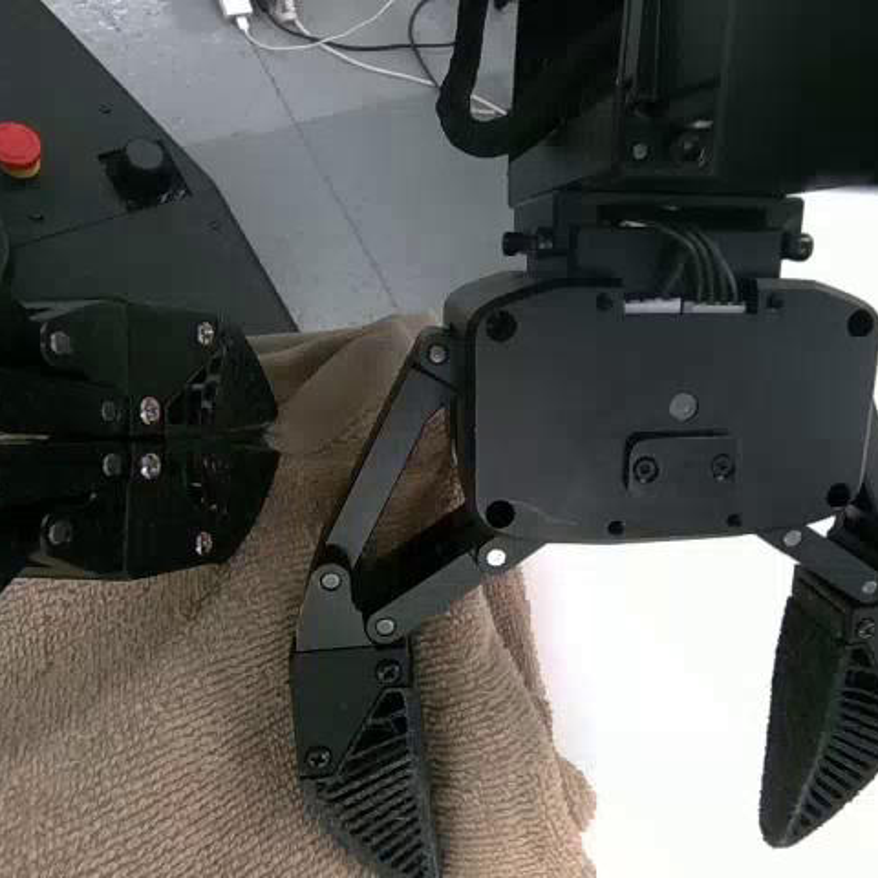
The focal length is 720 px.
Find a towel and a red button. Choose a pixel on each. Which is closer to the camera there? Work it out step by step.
Towel: pixel (472, 732), depth: about 17.9 cm
Red button: pixel (15, 147), depth: about 62.7 cm
Depths: 17.9 < 62.7
Closer to the camera: towel
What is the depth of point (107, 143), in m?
0.695
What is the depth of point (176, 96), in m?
1.094
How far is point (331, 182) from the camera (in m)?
1.170
